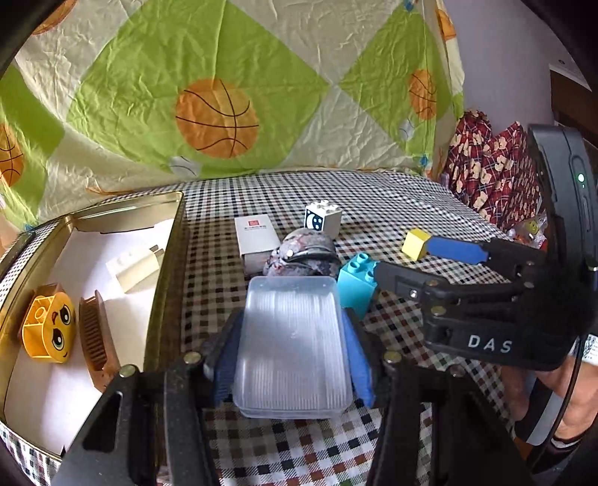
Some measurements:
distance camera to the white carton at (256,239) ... 0.219 m
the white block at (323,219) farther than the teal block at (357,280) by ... 0.081 m
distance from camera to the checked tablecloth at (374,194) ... 0.422 m
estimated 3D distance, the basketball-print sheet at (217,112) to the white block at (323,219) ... 0.285 m
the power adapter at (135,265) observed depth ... 0.175 m
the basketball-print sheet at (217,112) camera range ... 0.332 m
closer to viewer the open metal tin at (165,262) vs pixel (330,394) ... pixel (330,394)
